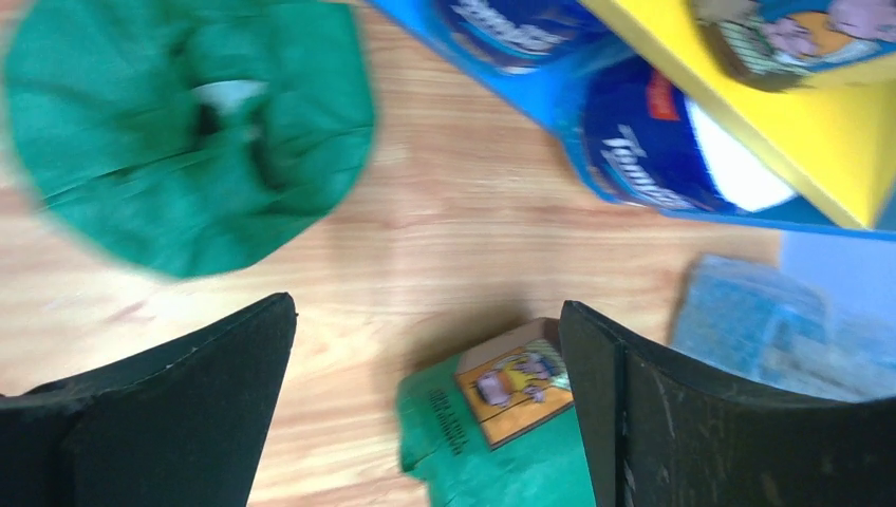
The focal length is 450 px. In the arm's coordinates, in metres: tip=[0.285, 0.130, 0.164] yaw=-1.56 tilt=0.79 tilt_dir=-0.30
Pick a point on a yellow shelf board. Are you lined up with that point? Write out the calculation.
Yellow shelf board: pixel (819, 132)
Spot straight below the gripper: (368, 249)
Offset right in the image ≈ 0.188 m
Offset up in the image ≈ 0.061 m
Image right, in the arm's axes = (cos(yaw), sin(yaw)) = (cos(-1.56), sin(-1.56)) = (0.011, -1.000)
Image up, in the arm's axes = (-sin(yaw), cos(yaw)) = (1.000, 0.011)
Move = offset right × image right + offset up × image up = 0.188 × (0.011, -1.000) + 0.061 × (1.000, 0.011) = (0.063, -0.187) m
New position = tip + move = (0.285, 0.130) + (0.063, -0.187) = (0.348, -0.057) m
Length of the move = √(0.063² + (-0.187)²) = 0.197 m
Lined up (within 0.02 m)? 0.197 ≥ 0.02, so no
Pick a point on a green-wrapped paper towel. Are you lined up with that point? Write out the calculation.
Green-wrapped paper towel: pixel (492, 449)
Spot straight below the gripper: (368, 249)
Offset right in the image ≈ 0.048 m
Offset up in the image ≈ -0.094 m
Image right, in the arm's axes = (cos(yaw), sin(yaw)) = (cos(-1.56), sin(-1.56)) = (0.011, -1.000)
Image up, in the arm's axes = (-sin(yaw), cos(yaw)) = (1.000, 0.011)
Move = offset right × image right + offset up × image up = 0.048 × (0.011, -1.000) + (-0.094) × (1.000, 0.011) = (-0.093, -0.049) m
New position = tip + move = (0.285, 0.130) + (-0.093, -0.049) = (0.192, 0.081) m
Length of the move = √((-0.093)² + (-0.049)²) = 0.105 m
Lined up (within 0.02 m)? 0.105 ≥ 0.02, so no
